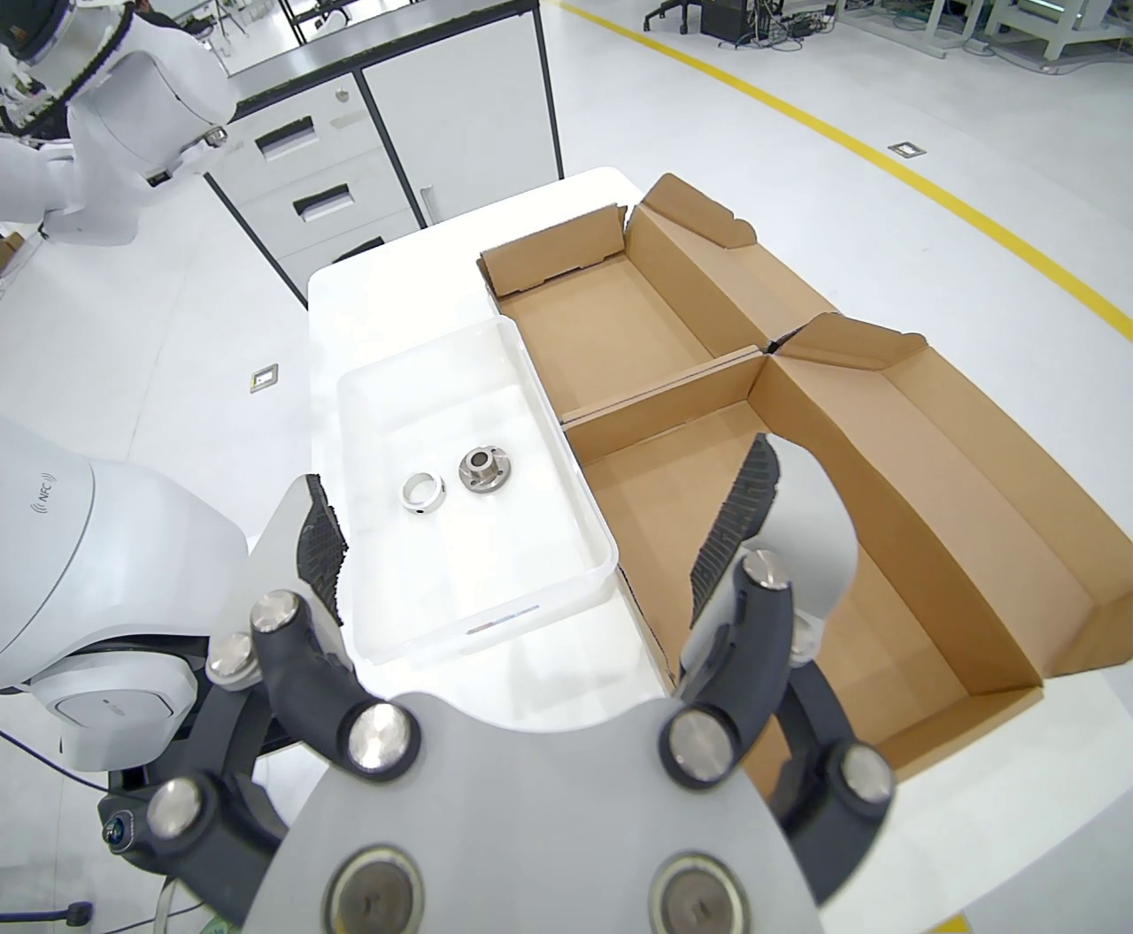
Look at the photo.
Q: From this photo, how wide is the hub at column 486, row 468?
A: 5.6 cm, roughly.
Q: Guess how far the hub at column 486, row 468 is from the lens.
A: I'd say 43.8 cm.
